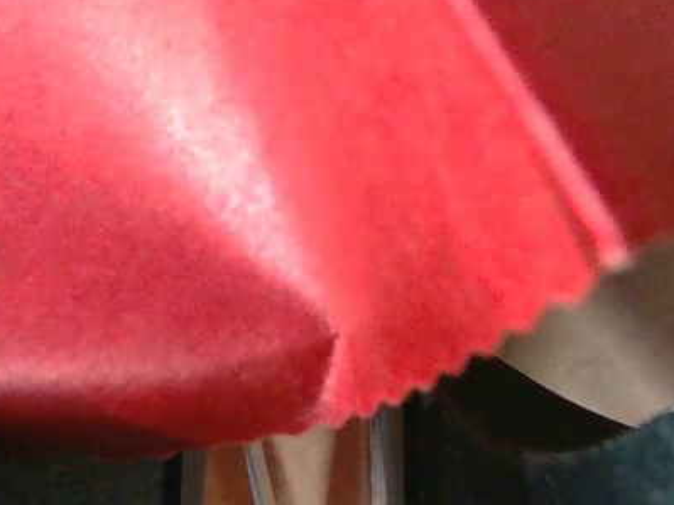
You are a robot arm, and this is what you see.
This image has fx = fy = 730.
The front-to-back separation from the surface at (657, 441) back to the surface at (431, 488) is 1.8 inches.
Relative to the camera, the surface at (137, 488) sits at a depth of 3.0 inches.
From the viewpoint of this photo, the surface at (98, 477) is 2.5 inches away.
